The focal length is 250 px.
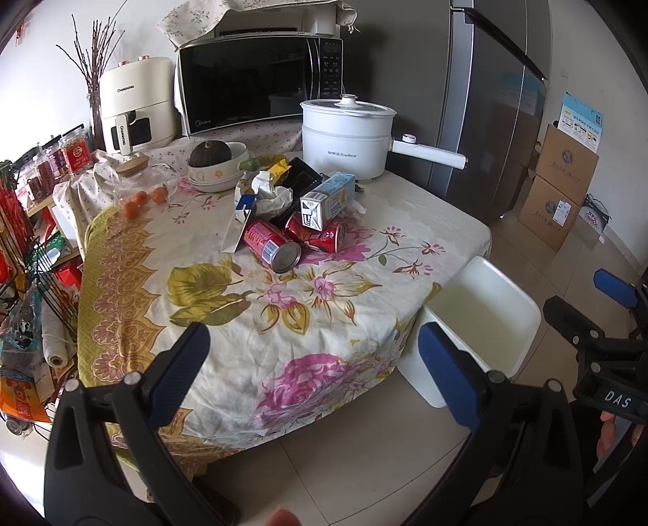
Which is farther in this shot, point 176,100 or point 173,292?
point 176,100

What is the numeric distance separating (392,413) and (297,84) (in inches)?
33.87

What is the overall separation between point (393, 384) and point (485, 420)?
21.46 inches

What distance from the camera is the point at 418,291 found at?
0.320 meters

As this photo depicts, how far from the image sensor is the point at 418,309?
1.020ft

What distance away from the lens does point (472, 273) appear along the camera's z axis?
471 millimetres

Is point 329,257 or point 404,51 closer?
point 329,257

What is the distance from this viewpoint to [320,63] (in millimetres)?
537

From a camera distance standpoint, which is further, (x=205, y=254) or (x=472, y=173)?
(x=472, y=173)

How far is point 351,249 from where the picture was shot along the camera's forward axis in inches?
15.34

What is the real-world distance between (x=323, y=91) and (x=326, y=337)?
64.9 cm

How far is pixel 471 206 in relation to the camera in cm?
75.4

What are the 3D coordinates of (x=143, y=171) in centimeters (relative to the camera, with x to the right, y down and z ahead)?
(-36.1, -17.8, 41.9)

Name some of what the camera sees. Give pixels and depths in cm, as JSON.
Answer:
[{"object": "light blue milk carton", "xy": [329, 198], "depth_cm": 35.2}, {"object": "white bin", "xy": [484, 323], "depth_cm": 47.3}, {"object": "flowered cloth", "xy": [283, 307], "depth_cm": 31.2}, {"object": "dark squash", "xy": [212, 160], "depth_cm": 48.9}, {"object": "microwave", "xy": [258, 84], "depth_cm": 52.7}, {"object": "air fryer", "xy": [136, 102], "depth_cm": 45.1}]

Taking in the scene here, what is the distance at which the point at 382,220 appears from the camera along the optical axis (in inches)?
17.85

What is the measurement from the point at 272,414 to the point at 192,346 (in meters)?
0.217

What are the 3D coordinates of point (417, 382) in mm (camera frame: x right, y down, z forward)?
(235, 286, 472)

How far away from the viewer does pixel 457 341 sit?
31.6 centimetres
